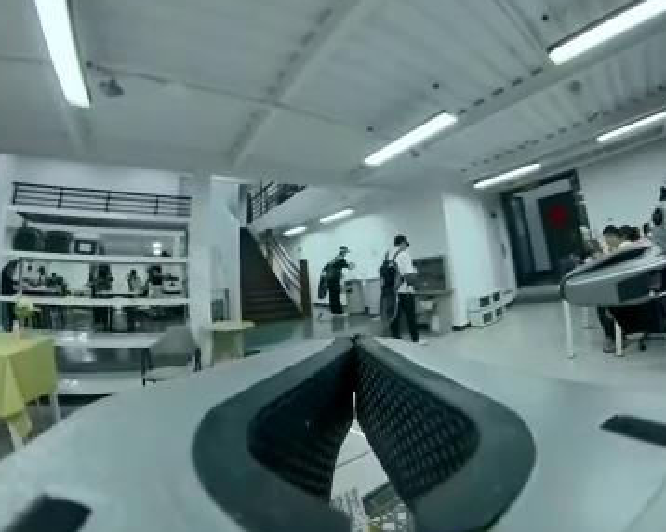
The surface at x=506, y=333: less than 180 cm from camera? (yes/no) No.
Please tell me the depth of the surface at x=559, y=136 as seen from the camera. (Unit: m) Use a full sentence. The range from the camera to the surface at x=559, y=136 is 3.267 m.
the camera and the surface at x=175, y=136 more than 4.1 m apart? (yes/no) No.
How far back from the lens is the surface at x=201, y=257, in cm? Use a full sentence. The surface at x=201, y=257 has a depth from the camera of 317.6 cm.
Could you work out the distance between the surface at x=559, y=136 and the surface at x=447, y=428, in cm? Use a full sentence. A string stretched from the surface at x=559, y=136 to the surface at x=447, y=428 would measure 508.1 cm.
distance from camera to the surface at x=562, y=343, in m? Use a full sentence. The camera is separated from the surface at x=562, y=343 by 2.772 m.
